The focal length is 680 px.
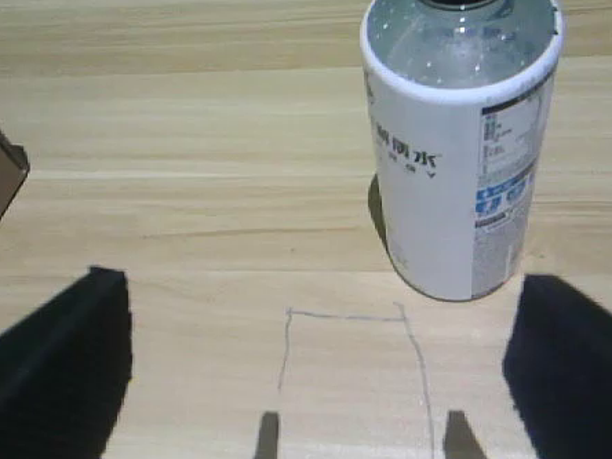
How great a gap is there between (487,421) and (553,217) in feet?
0.36

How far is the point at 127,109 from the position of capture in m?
0.43

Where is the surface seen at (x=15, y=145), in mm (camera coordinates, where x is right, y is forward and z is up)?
(-173, 408, 51)

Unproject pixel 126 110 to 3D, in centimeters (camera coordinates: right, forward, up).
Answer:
(-11.4, 43.0, 7.6)

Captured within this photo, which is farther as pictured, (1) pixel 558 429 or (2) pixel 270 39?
(2) pixel 270 39

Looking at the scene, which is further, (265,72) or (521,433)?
(265,72)

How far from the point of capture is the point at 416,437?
11.85 inches

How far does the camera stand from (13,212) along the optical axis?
403 millimetres

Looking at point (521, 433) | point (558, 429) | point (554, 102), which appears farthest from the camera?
point (554, 102)

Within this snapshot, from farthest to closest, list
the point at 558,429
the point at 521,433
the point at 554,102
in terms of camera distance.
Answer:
the point at 554,102
the point at 521,433
the point at 558,429

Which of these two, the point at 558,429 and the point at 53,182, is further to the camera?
the point at 53,182

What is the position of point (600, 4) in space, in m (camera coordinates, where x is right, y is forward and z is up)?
(0.182, 0.409, 0.140)

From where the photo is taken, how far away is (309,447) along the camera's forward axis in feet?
1.01

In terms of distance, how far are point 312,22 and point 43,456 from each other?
1.282 ft

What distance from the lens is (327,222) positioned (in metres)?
0.36

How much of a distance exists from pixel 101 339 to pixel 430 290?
0.23 metres

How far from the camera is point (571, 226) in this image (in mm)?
338

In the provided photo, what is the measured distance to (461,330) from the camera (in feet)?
1.05

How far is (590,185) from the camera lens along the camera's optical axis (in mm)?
347

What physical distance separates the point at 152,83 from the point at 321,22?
4.66 inches

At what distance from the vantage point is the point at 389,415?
12.12 inches

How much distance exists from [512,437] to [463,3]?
18.9 cm

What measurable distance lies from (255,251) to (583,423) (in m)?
0.27
